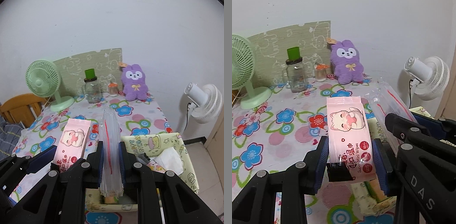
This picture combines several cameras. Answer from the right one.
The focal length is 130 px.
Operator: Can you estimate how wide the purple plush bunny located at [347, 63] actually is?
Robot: 13.3 cm
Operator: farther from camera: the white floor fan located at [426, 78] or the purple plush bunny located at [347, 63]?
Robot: the white floor fan
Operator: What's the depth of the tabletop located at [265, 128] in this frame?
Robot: 36.4 cm
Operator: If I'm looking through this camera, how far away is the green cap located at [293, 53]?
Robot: 45.7 cm
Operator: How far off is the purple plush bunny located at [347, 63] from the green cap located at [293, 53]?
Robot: 23.2 cm
